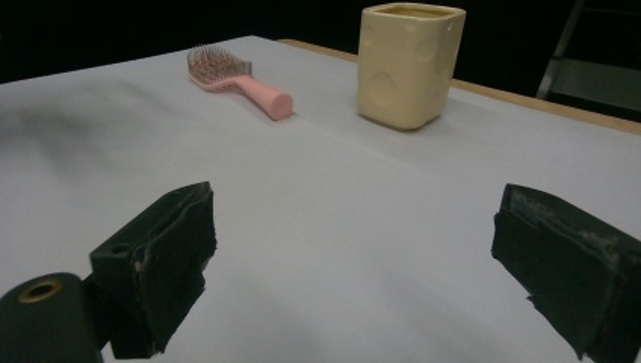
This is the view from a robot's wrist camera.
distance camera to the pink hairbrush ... 0.449 metres
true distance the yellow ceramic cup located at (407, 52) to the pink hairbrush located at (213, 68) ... 0.274 metres
